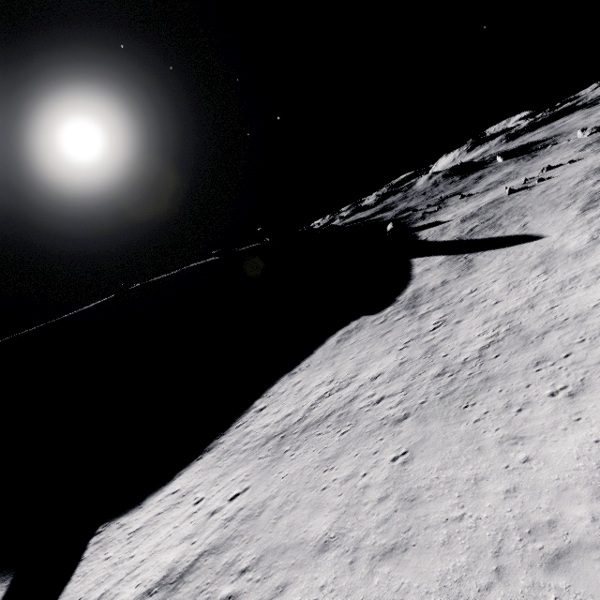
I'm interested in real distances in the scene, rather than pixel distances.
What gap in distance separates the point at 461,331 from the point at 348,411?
971cm

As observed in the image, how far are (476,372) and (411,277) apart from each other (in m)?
28.0

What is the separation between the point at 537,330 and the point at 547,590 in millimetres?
13054

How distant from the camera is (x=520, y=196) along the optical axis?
46438 mm

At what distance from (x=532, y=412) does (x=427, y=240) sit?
1793 inches

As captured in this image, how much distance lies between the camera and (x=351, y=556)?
957 centimetres

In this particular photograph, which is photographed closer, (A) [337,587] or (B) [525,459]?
(A) [337,587]

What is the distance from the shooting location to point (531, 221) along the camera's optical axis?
116ft

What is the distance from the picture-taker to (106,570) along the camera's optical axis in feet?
54.9

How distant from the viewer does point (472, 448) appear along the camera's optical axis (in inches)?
434

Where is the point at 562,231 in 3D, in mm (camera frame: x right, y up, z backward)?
(24948, 6560, -28562)

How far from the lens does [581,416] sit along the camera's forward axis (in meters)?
10.0

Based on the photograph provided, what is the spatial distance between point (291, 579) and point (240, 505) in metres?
6.36

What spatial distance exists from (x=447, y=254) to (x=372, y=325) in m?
19.0

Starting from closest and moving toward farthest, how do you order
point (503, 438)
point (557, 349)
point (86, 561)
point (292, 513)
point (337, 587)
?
point (337, 587), point (503, 438), point (292, 513), point (557, 349), point (86, 561)

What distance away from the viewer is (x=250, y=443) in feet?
70.8

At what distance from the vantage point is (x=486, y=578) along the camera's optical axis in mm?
7258

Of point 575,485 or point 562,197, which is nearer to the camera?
point 575,485

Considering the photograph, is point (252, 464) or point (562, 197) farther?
point (562, 197)

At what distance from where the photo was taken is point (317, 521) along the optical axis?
38.1 feet

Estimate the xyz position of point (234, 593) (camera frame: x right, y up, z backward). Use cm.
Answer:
(-230, -1038, -1059)

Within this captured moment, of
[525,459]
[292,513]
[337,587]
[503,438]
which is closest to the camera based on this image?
[337,587]

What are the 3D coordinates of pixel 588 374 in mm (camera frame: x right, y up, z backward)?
(11096, -2869, -11547)
